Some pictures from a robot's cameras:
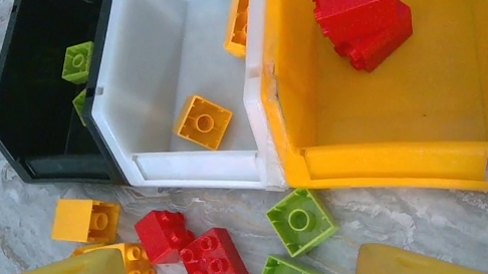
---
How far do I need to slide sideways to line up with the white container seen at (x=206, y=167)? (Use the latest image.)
left by 0.8 inches

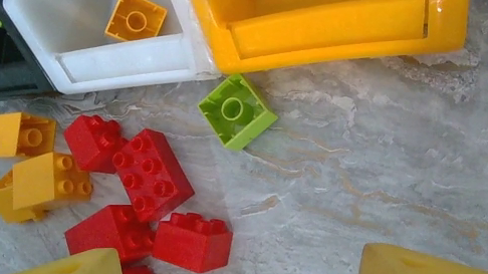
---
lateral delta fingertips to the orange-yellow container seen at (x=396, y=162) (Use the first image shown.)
right by 3.3 inches

